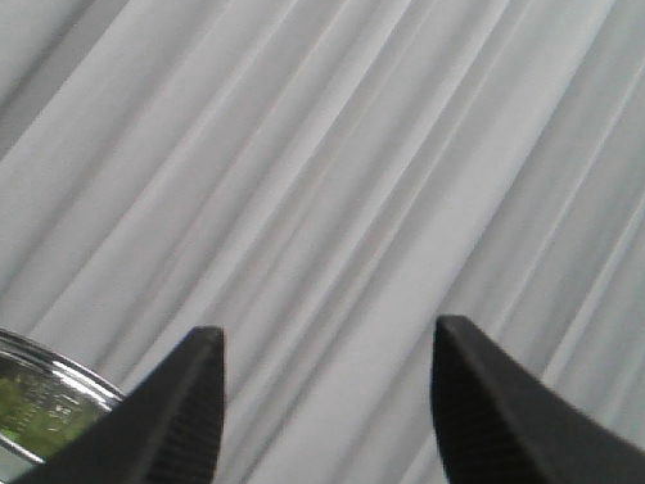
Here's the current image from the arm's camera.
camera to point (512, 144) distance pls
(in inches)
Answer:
That's 38 in.
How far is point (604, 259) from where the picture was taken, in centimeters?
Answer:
The camera is 107 cm from point (604, 259).
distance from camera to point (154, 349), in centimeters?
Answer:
That's 80 cm.
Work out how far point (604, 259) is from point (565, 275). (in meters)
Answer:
Around 0.09 m, point to point.
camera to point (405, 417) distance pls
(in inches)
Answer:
Point (405, 417) sits about 37 in away.
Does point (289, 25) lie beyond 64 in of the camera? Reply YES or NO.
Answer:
NO
